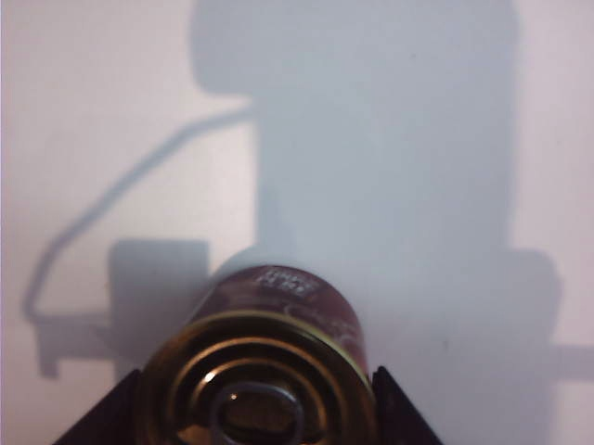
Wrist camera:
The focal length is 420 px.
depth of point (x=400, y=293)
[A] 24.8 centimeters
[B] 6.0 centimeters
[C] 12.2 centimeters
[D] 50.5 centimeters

[C] 12.2 centimeters

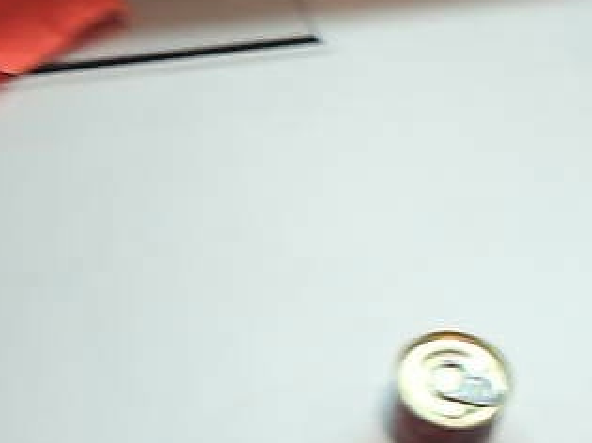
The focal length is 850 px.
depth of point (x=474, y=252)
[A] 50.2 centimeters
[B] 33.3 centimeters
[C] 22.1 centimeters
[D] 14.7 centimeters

[A] 50.2 centimeters

